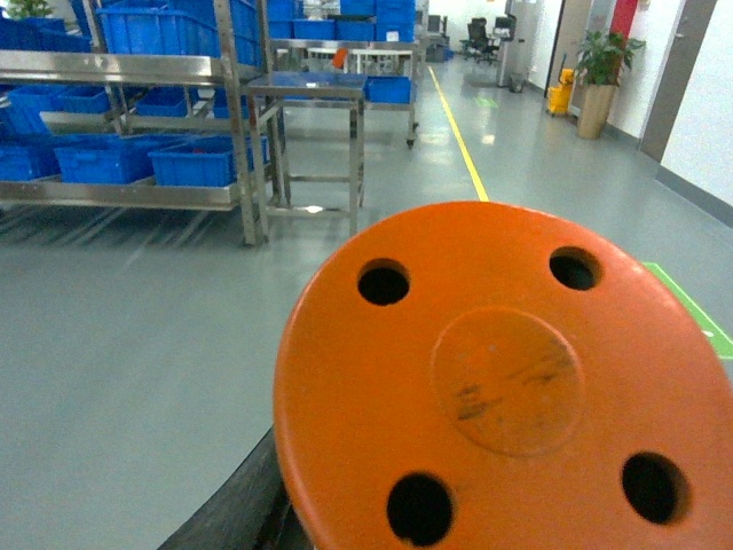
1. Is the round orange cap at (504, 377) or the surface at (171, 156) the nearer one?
The round orange cap at (504, 377)
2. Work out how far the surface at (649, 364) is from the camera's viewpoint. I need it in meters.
0.074m
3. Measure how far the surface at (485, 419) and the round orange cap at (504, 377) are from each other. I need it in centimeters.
0.7cm
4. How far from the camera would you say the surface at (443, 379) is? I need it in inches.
2.9in
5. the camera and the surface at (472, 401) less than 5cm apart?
No
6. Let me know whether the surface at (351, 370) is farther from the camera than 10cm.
No
